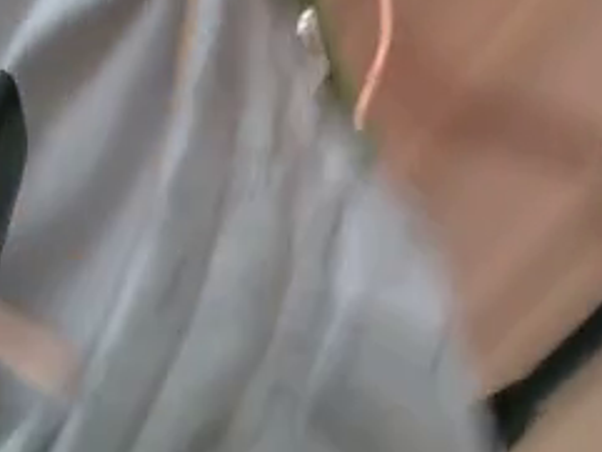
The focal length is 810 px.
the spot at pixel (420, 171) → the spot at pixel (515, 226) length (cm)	10.2
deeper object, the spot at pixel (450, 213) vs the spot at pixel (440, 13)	spot at pixel (450, 213)
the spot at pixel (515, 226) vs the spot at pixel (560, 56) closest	spot at pixel (560, 56)
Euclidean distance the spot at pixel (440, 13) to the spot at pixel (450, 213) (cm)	20.3
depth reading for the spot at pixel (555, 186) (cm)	73.5
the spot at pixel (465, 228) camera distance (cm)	79.2
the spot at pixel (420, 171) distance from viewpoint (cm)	77.3
